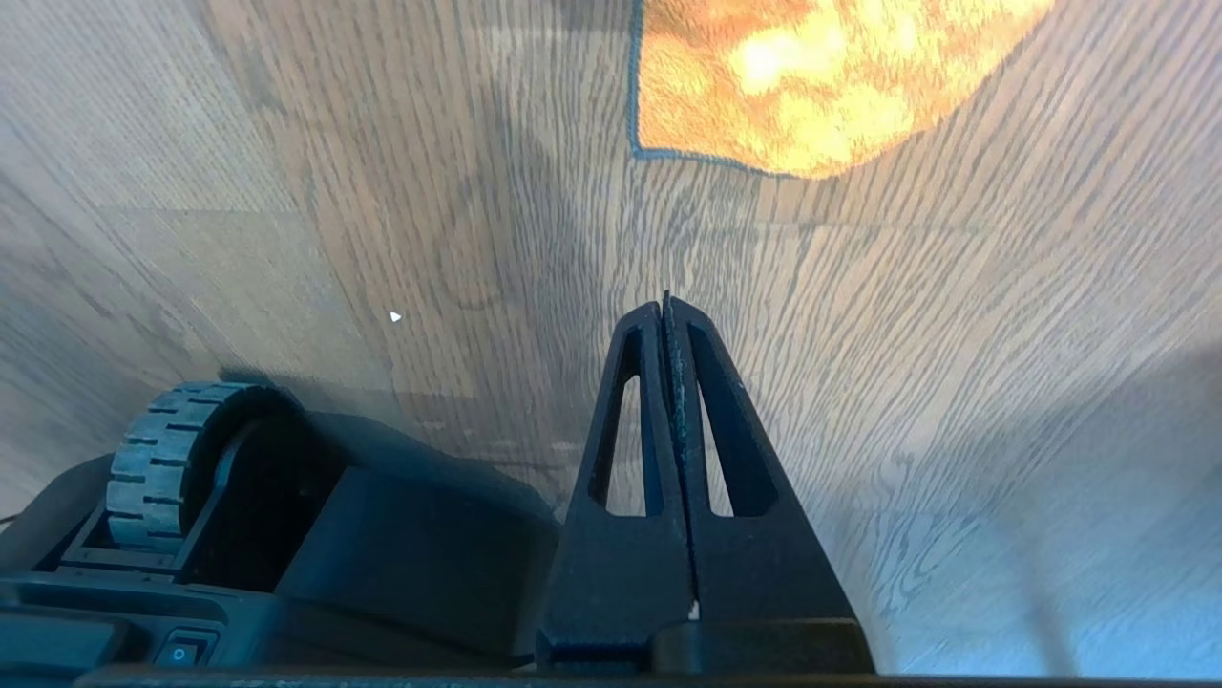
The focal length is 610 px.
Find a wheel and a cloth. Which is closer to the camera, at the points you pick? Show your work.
Wheel: pixel (158, 468), depth: about 38.7 cm
Cloth: pixel (812, 86), depth: about 25.4 cm
Comparison: 25.4 < 38.7
Closer: cloth
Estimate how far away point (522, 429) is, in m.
0.49
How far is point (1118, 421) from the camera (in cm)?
41.5
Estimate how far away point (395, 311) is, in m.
0.40
